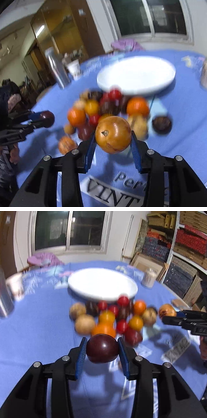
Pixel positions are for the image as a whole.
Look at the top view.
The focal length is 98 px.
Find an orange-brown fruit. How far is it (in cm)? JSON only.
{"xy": [112, 141], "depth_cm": 9.7}
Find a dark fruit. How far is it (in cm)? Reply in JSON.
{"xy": [161, 124], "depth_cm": 15.4}
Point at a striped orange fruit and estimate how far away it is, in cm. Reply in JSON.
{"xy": [66, 145], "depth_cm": 16.9}
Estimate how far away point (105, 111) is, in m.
0.206
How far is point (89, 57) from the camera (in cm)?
118.7
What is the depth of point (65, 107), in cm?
31.5
